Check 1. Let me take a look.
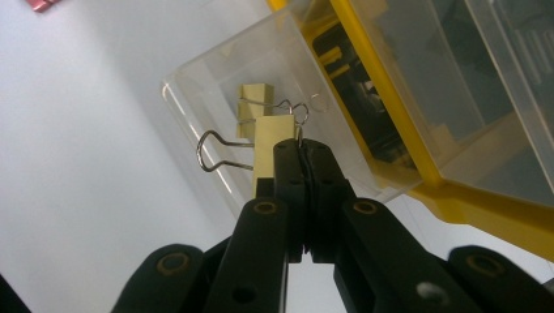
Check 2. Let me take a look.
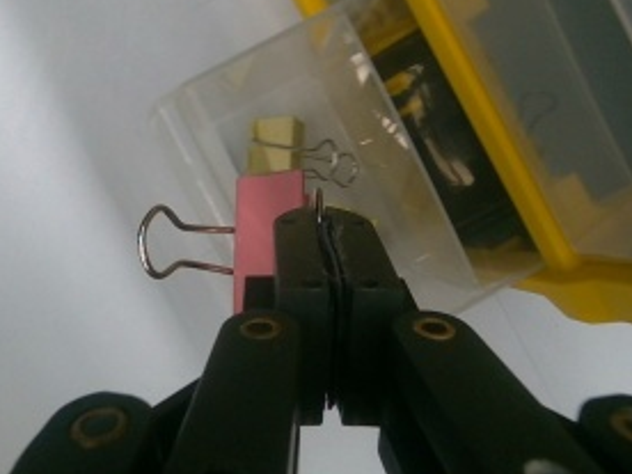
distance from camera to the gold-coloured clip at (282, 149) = 235 millimeters.
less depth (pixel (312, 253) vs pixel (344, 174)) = Pixel (312, 253).
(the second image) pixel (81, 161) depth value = 261 millimeters.
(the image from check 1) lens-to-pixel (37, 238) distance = 250 millimeters.
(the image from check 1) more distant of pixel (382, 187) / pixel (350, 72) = Pixel (350, 72).
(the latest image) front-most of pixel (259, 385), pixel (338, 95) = Pixel (259, 385).
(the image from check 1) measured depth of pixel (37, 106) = 237 millimeters.
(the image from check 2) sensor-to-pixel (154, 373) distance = 271 millimeters.
